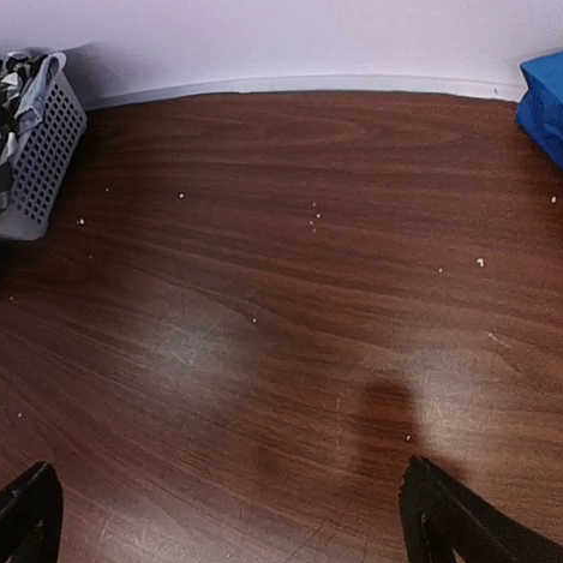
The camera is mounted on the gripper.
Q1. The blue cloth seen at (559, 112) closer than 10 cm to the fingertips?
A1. No.

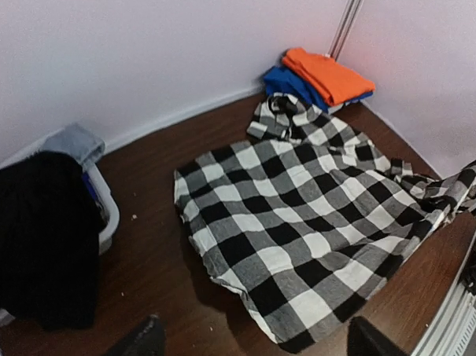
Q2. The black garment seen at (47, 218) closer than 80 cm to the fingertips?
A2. Yes.

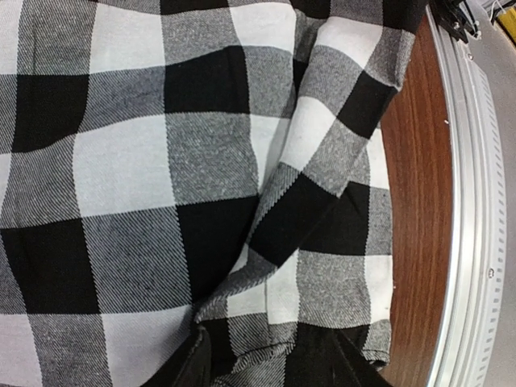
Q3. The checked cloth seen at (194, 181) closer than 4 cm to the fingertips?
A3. No.

